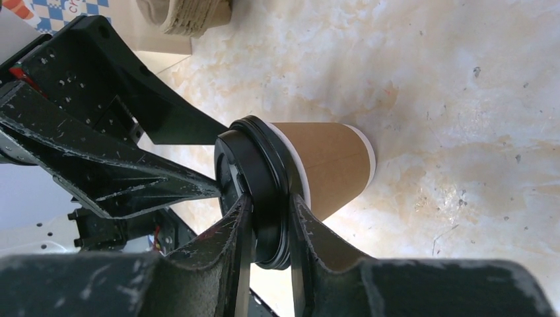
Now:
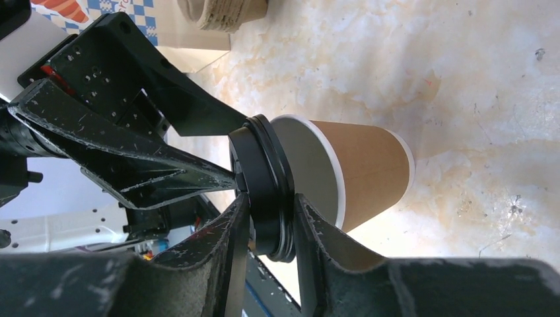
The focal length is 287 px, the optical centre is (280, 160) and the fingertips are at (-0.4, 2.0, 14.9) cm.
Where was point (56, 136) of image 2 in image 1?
[32, 142]
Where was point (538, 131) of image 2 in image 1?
[477, 135]
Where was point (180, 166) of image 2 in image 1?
[163, 174]
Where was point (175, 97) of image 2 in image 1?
[151, 104]
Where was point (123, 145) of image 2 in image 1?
[106, 153]
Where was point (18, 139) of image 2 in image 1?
out of view
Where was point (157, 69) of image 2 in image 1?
[136, 76]
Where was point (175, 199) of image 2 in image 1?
[154, 207]
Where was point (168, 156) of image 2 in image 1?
[152, 164]
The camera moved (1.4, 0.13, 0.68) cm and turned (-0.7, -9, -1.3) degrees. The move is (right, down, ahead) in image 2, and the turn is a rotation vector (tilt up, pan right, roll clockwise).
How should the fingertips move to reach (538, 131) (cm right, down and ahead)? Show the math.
Match in image 1: (477, 135)
Lens distortion: small
With the camera's turn undone = (477, 135) rotated by (0.7, 9, 1.3) degrees = (553, 133)
Parallax in x = 553 - 538 = 15 px
Pixels from centre = 553 - 280 = 273 px
Depth = (focal length * move right - pixels from centre * move ahead) / parallax = (287 * 1.4 - 273 * 0.68) / 15 = (401.8 - 185.64) / 15 = 216.16 / 15 = 14.4 cm
Right of the camera ≈ 13.2 cm
Down from the camera ≈ -1.5 cm
Offset = (right, down, depth) - fingertips = (13.2, -1.5, 14.4) - (-0.4, 2.0, 14.9) = (13.6, -3.5, -0.5) cm
If I closed now, would that point be between the fingertips? no
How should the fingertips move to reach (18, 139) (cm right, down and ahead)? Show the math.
Match in image 1: out of view, so can't triangulate
Depth by eye ≈ 20.5 cm
Right of the camera ≈ -19.0 cm
Down from the camera ≈ -1.6 cm
Offset = (right, down, depth) - fingertips = (-19.0, -1.6, 20.5) - (-0.4, 2.0, 14.9) = (-18.6, -3.6, 5.6) cm
If I closed now, would that point be between the fingertips? no
